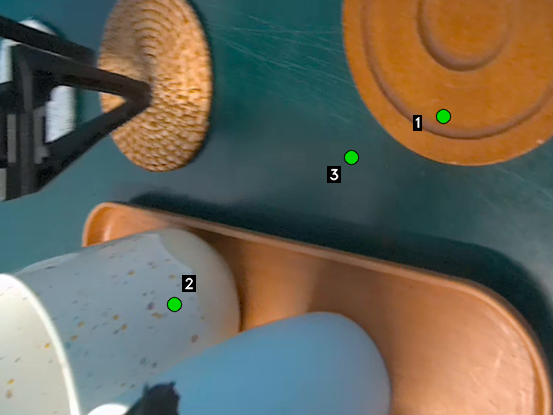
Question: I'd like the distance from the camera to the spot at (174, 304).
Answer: The spot at (174, 304) has a depth from the camera of 25.4 centimetres.

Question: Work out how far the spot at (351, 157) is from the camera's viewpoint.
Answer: The range from the camera to the spot at (351, 157) is 22.9 centimetres.

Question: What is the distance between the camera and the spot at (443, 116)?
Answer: The spot at (443, 116) lies at roughly 18.5 centimetres from the camera.

